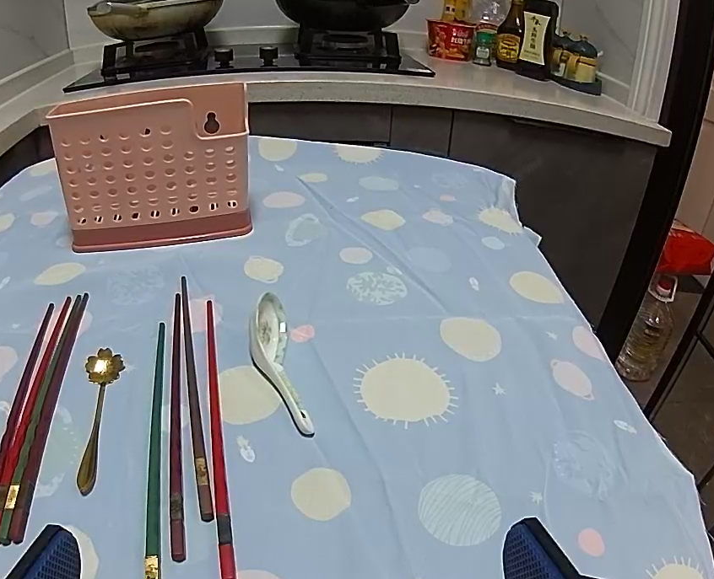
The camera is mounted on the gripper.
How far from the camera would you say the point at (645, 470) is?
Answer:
305 millimetres
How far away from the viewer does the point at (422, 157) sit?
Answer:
716 millimetres
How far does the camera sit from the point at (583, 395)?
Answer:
362 millimetres
